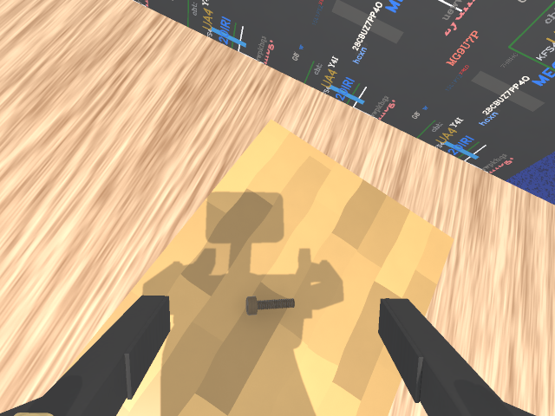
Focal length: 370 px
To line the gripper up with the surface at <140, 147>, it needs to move five inches to the left.
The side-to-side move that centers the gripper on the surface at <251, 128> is one inch to the left.
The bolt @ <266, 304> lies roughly eight inches from the fingertips.
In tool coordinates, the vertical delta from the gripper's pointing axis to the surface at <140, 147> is two inches up.
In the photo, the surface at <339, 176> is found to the right of the gripper.
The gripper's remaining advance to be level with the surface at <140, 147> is ten inches.
